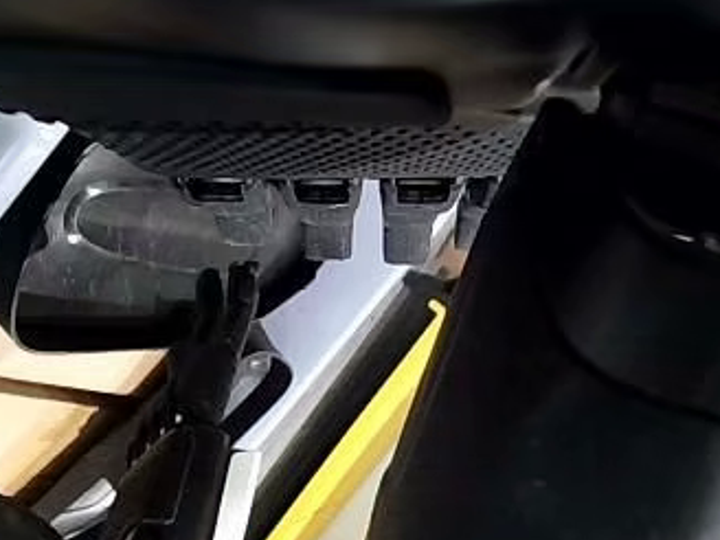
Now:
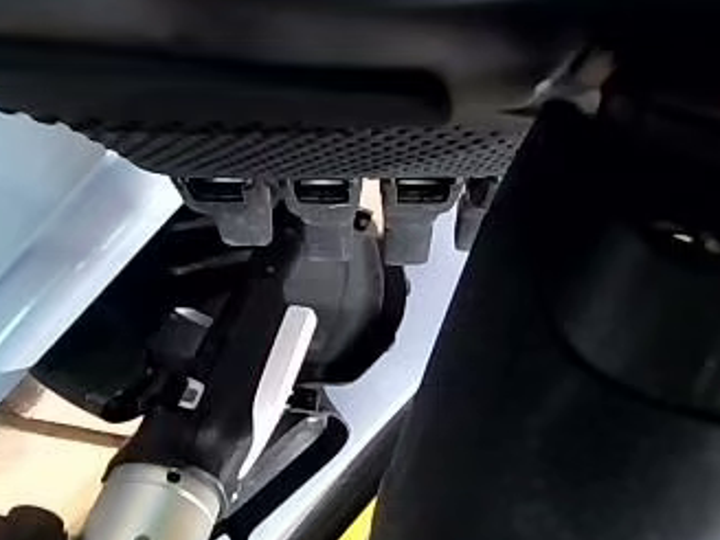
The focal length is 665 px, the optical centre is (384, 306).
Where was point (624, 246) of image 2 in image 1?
on the gripper
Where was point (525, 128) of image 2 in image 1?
on the gripper
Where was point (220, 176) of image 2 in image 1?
on the gripper
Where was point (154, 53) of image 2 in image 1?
on the gripper
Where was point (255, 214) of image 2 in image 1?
on the gripper
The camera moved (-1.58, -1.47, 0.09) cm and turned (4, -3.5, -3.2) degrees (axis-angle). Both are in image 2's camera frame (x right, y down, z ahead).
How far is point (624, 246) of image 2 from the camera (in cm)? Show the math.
Match in image 1: it moves with the camera, so can't triangulate
Estimated depth ~ 6.2 cm
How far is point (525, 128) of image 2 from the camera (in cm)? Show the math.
Match in image 1: it moves with the camera, so can't triangulate
Estimated depth ~ 7.4 cm
